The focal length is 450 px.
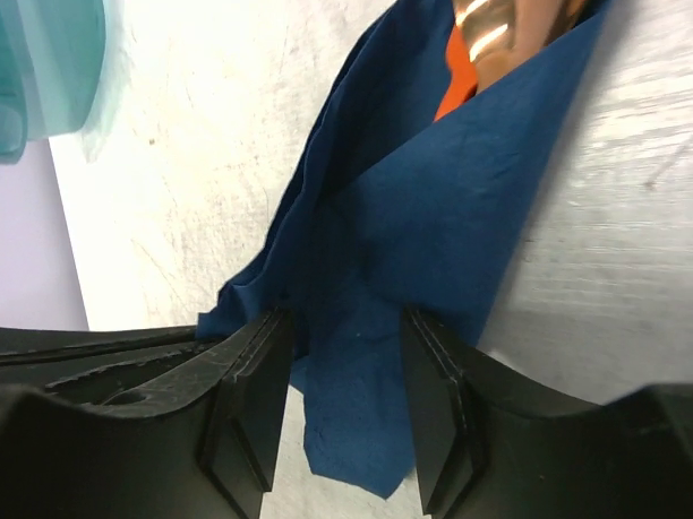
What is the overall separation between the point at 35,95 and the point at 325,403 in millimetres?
337

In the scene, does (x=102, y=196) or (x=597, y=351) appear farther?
(x=102, y=196)

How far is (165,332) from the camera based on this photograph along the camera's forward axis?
0.15 meters

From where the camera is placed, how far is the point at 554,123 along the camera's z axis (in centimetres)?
10.5

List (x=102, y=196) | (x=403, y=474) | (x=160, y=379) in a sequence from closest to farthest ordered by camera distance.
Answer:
(x=160, y=379)
(x=403, y=474)
(x=102, y=196)

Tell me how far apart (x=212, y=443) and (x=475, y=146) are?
0.301 feet

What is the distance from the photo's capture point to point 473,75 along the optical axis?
0.12m

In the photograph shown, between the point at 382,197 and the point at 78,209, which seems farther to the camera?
the point at 78,209

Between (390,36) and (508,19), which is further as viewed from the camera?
(390,36)

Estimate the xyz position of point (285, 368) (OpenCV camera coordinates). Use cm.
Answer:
(-2.0, 3.5, 14.5)

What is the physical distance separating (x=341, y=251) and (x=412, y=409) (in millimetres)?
56

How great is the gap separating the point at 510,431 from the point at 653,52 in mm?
94

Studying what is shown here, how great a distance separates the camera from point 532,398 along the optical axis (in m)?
0.07

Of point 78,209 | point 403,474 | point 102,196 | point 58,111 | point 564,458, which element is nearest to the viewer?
point 564,458

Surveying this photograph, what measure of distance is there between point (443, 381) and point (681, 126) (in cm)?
7.8

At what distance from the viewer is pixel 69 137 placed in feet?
1.72

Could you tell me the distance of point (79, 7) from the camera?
0.34m

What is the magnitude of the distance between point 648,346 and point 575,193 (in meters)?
0.04

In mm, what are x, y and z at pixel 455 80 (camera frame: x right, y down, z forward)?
(30, -49, 122)

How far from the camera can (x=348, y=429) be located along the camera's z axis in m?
0.18

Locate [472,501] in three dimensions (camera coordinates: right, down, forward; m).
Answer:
(0.021, 0.040, 0.073)

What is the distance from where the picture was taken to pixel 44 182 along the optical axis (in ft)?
2.09

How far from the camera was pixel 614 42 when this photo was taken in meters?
0.10
